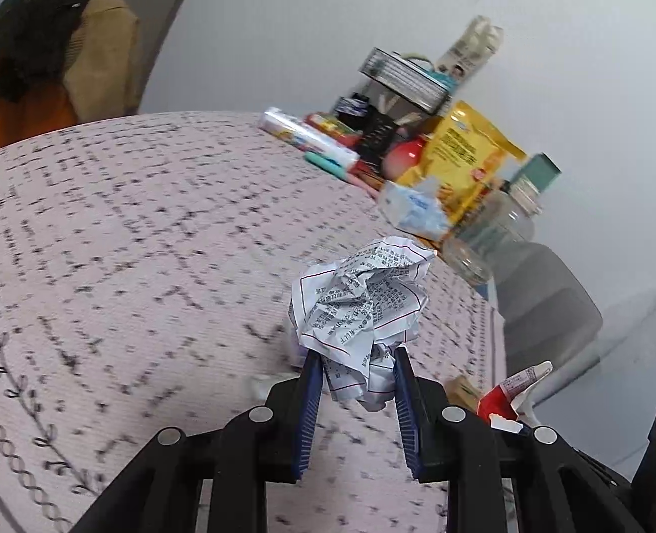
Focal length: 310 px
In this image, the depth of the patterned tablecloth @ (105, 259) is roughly 20.0 cm.
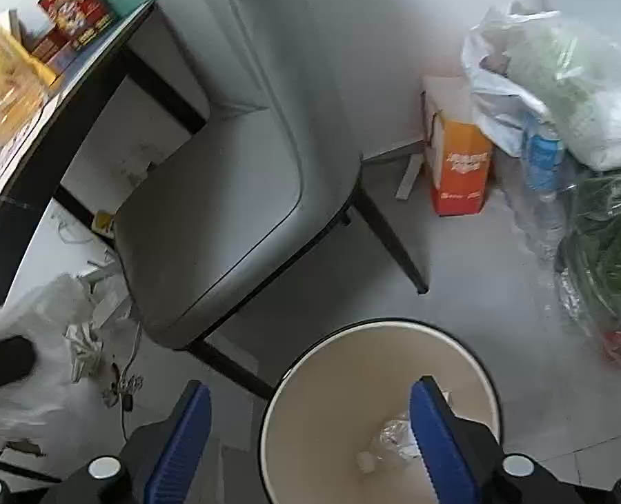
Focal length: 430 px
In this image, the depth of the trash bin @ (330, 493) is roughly 45.8 cm.
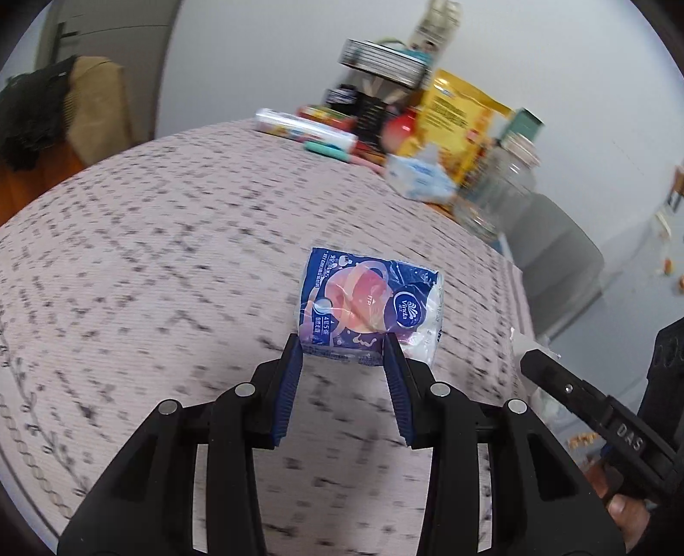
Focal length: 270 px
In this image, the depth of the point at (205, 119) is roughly 107.4 cm.
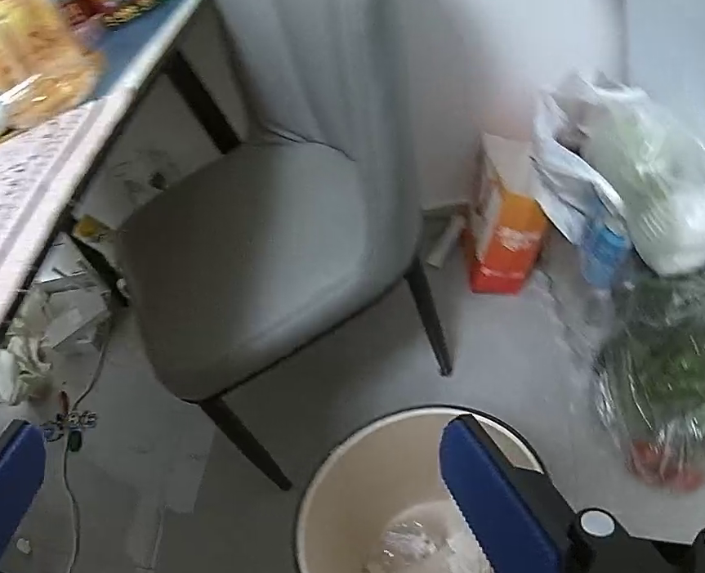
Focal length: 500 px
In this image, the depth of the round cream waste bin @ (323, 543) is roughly 47.1 cm.
